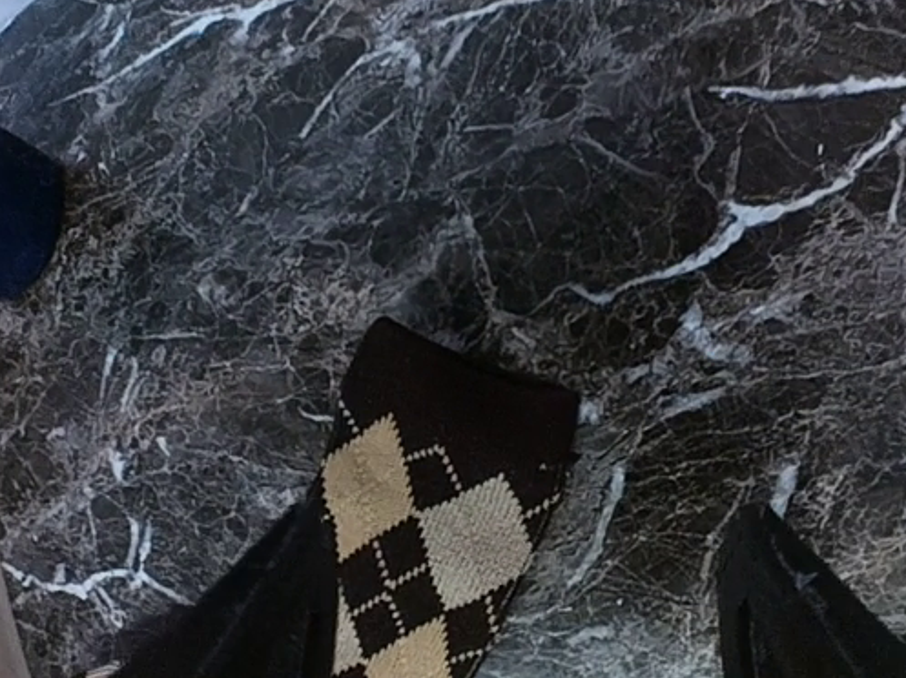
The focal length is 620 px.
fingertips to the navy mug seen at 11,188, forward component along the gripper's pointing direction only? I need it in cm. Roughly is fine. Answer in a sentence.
The remaining forward travel before the fingers are even with the navy mug seen at 11,188 is 16 cm.
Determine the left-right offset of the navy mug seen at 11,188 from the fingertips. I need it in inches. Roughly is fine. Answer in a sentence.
I need to move sideways to line up with the navy mug seen at 11,188, and the move is 9 in left.
